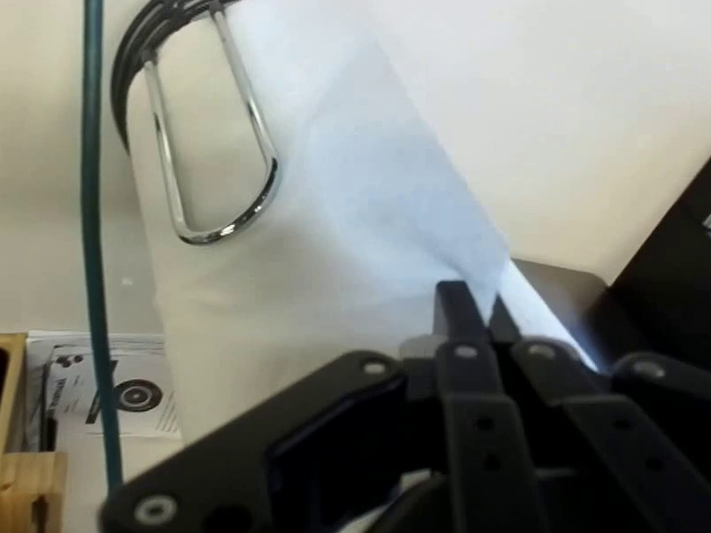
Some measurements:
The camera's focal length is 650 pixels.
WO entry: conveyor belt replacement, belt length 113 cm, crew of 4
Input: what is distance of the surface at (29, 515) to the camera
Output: Roughly 43.6 centimeters.
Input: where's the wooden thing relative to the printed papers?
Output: The wooden thing is next to the printed papers, on their left side.
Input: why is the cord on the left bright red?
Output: It's not red, it's dark green.
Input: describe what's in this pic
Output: A black gripper is at the loose corner of a white paper-like sheet with a shiny metal wire loop on it, with a green cord, printed papers and some wood off to the left.
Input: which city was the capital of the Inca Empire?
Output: Cusco was the capital of the Inca Empire.
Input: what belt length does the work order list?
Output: 113 cm
